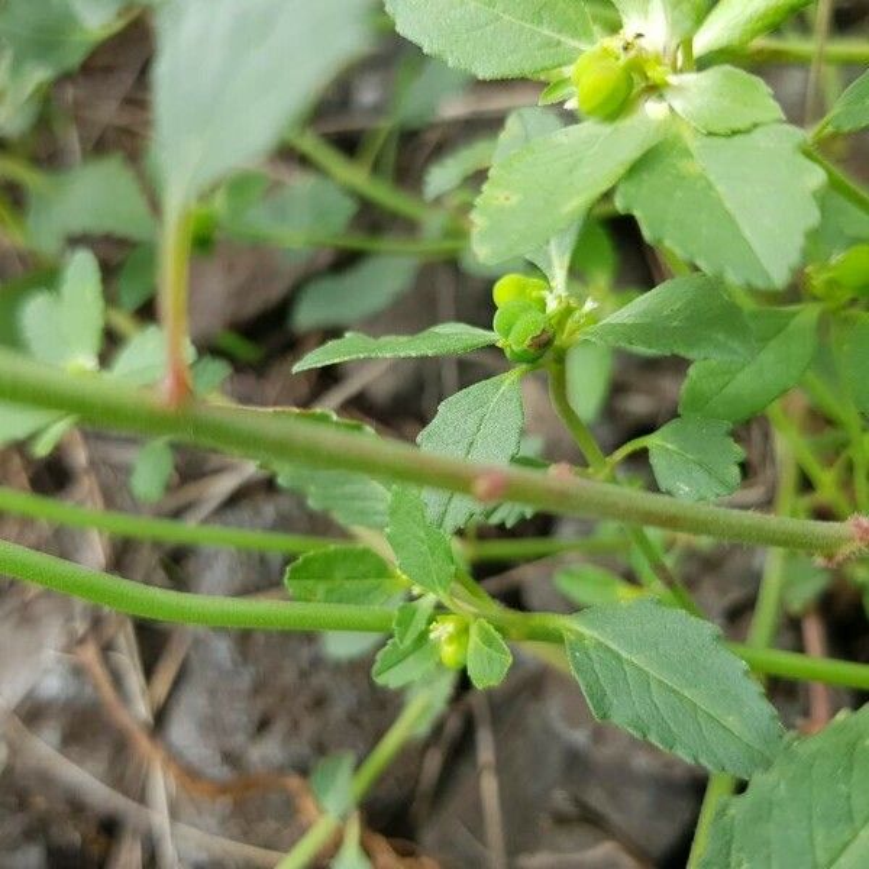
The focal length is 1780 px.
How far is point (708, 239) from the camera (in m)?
0.18
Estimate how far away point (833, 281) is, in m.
0.22
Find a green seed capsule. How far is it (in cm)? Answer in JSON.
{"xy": [601, 84], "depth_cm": 19.0}
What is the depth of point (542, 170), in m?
0.19
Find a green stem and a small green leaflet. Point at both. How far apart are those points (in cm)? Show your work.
Green stem: pixel (604, 469), depth ~ 21.4 cm
Small green leaflet: pixel (672, 688), depth ~ 19.9 cm
Offset in the image plane ~ 2.5 cm
Depth offset = 21.4 - 19.9 = 1.5 cm
Total distance = sqrt(offset in the image plane**2 + depth offset**2) = sqrt(2.5**2 + 1.5**2) = 2.9 cm
